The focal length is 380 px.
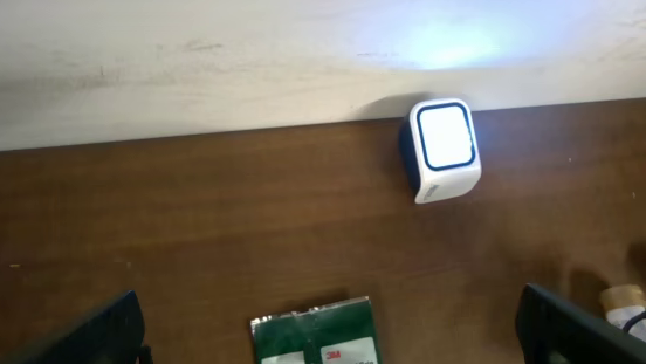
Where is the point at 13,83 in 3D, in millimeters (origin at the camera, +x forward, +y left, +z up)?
(398, 321, 102)

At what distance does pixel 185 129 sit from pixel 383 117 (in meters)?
0.291

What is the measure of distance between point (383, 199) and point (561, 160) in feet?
1.002

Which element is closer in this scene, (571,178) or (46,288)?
(46,288)

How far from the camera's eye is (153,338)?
1.445ft

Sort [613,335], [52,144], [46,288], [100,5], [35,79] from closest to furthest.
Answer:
[613,335]
[100,5]
[35,79]
[46,288]
[52,144]

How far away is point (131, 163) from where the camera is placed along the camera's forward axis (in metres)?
0.517

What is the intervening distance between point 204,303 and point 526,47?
51.0 centimetres

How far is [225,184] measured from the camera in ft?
1.706

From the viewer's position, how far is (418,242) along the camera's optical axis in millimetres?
515

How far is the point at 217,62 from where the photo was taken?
0.414 m

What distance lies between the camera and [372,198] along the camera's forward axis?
1.749 feet

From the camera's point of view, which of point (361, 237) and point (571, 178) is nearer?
point (361, 237)

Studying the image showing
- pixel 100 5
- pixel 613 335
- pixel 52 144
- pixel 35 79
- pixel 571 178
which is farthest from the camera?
pixel 571 178

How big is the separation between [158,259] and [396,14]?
39.6cm

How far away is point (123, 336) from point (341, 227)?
1.417ft

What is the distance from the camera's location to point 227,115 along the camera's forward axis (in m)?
0.513

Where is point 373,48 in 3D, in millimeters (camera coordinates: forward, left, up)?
(430, -59, 153)

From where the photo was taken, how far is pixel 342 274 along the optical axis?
489mm

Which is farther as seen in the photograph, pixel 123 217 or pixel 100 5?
pixel 123 217

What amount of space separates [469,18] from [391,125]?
0.207 meters

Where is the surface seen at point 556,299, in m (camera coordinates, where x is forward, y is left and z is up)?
(0.080, -0.050, -0.025)

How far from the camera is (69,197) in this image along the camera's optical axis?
0.492 metres
